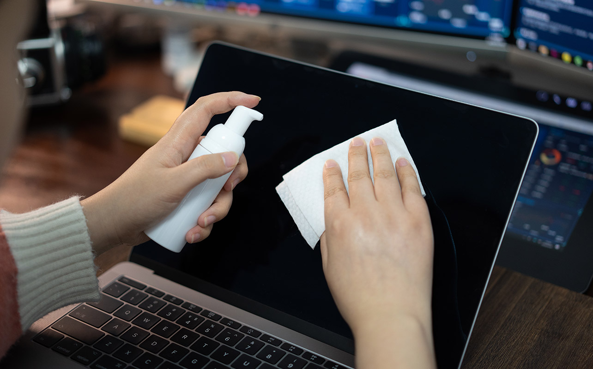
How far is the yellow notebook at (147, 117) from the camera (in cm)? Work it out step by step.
Endpoints: (123, 138), (183, 101)
True size ≈ 12.0 cm
Apparent size = √((183 - 123)² + (138 - 101)²) = 70 px
Focal length ≈ 480 px
Distance from the camera = focal length × true size / apparent size = 480 × 12.0 / 70 = 82.3 cm
